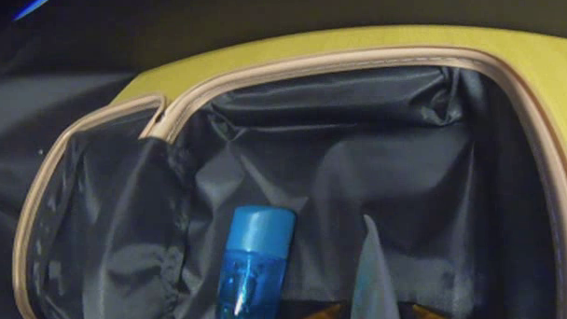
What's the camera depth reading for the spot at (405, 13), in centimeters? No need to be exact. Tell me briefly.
I'd say 30 centimeters.

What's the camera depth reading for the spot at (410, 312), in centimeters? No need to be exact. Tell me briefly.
I'd say 10 centimeters.

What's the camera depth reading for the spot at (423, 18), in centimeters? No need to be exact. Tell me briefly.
I'd say 30 centimeters.

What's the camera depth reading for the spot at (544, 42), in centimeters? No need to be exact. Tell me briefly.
I'd say 21 centimeters.

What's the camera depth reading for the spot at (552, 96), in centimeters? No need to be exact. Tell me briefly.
I'd say 17 centimeters.

